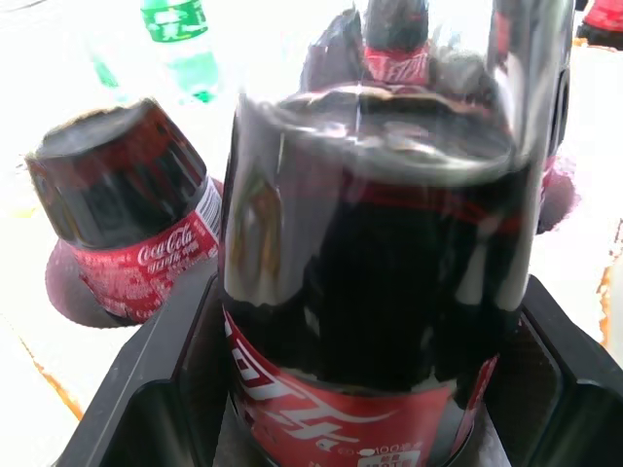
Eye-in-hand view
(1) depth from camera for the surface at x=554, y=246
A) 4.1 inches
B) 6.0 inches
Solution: A
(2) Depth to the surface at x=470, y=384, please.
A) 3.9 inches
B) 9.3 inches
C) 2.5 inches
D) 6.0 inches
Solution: C
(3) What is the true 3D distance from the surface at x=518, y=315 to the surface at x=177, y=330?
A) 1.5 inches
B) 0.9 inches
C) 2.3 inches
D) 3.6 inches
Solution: C
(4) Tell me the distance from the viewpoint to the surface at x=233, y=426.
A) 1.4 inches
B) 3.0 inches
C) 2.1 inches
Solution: B
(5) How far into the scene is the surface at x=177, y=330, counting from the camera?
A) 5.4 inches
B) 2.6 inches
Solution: B
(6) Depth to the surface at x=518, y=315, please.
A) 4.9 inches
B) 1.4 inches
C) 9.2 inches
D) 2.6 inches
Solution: D
